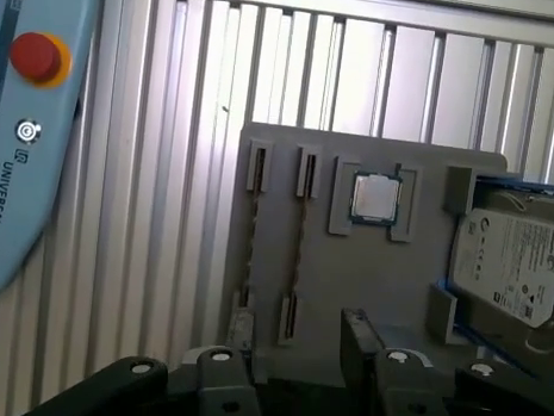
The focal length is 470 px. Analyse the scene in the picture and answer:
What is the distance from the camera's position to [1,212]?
0.32 metres

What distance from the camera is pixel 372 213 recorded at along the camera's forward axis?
0.35 m

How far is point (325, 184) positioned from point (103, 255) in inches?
7.05

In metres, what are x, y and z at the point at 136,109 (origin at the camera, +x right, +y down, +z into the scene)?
(-0.106, -0.075, 0.349)

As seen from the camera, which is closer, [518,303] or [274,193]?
[518,303]

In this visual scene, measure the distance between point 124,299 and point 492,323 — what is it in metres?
0.26

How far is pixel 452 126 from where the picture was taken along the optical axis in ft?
1.20

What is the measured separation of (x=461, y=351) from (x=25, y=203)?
0.35 meters

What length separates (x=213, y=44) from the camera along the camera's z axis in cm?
34.8

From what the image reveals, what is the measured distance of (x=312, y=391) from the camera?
340 millimetres

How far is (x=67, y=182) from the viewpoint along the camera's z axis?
35.2 centimetres

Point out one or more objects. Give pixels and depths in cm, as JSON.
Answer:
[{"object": "red button", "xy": [35, 57], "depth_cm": 29.1}]

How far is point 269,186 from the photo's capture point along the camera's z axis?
0.35 metres

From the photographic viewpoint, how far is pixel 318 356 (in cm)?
37.2

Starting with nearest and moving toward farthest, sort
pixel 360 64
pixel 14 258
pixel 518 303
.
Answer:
pixel 518 303 → pixel 14 258 → pixel 360 64

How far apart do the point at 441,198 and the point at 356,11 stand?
15.6 centimetres

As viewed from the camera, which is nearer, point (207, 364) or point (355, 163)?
point (207, 364)

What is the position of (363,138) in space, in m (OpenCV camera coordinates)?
(0.066, -0.052, 0.356)
